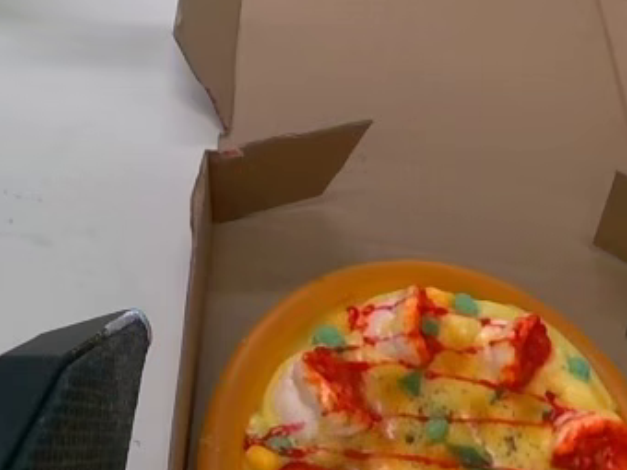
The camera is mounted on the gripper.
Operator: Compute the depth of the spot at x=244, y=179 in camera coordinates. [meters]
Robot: Approx. 0.267 meters.
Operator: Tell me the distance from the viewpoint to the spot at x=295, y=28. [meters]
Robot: Approx. 0.356 meters.
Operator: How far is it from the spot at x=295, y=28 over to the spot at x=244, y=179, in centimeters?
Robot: Approx. 12.1 centimeters.
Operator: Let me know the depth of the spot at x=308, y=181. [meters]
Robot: Approx. 0.282 meters.
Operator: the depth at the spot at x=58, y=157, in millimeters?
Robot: Approx. 285 millimeters.
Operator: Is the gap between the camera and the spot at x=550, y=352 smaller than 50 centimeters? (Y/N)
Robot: Y.
